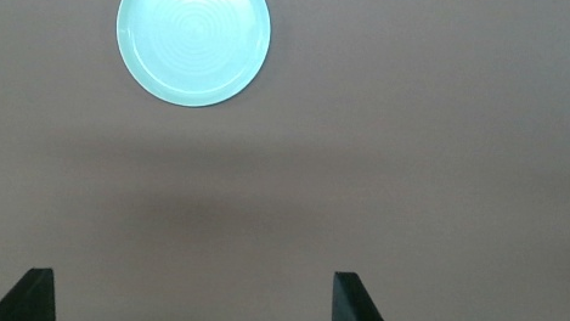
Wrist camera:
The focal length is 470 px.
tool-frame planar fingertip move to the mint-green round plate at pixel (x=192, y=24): Left 3.0 cm; up 12.2 cm.
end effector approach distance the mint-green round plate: 43.0 cm.
